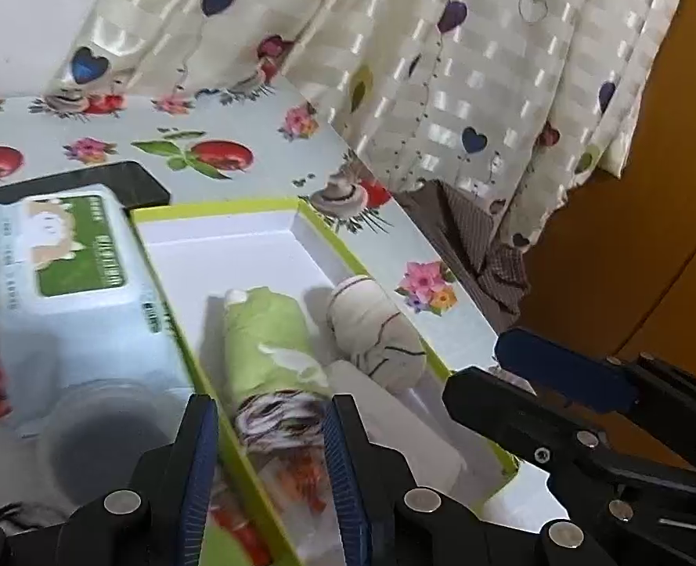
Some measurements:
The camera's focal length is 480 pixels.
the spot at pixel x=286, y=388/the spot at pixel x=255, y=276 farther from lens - the spot at pixel x=255, y=276
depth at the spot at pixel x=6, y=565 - 0.05 metres
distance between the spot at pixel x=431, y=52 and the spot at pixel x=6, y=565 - 0.82 metres
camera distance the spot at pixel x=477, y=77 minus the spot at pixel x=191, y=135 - 0.23 metres
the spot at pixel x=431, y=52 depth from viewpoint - 0.72 metres
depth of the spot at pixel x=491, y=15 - 0.67 metres
